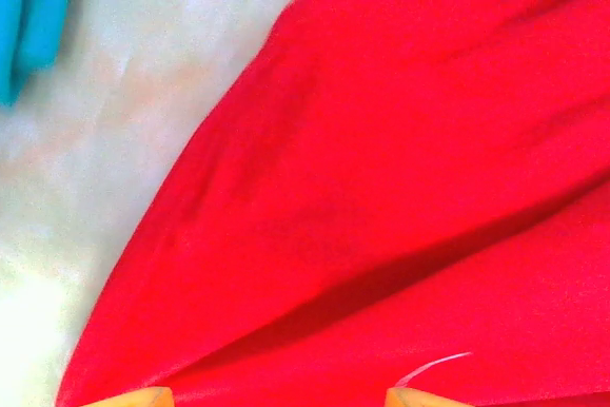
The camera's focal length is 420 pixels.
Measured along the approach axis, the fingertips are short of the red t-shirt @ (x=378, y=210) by 5.7 cm.
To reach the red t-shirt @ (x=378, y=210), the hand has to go right.
